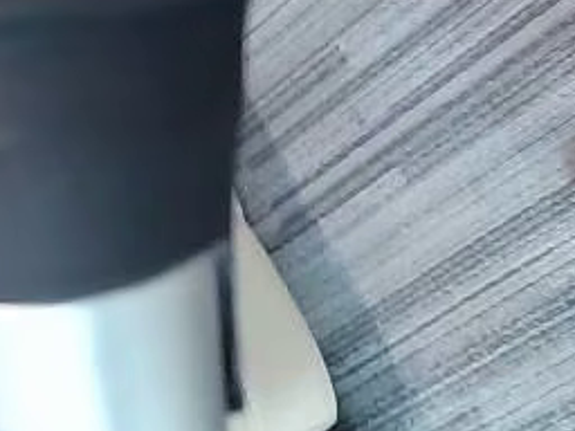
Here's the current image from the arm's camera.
I'm trying to figure out how much farther back pixel (284, 248) is than pixel (481, 16). Any idea?
102mm

Depth reading at pixel (537, 191)?
582mm

How far into the scene is pixel (380, 376), counting from the camera?
655mm

Depth of pixel (385, 30) from the viewer?
640mm

distance camera pixel (448, 414)
627mm

How far back from the lens is pixel (423, 54)?
624mm

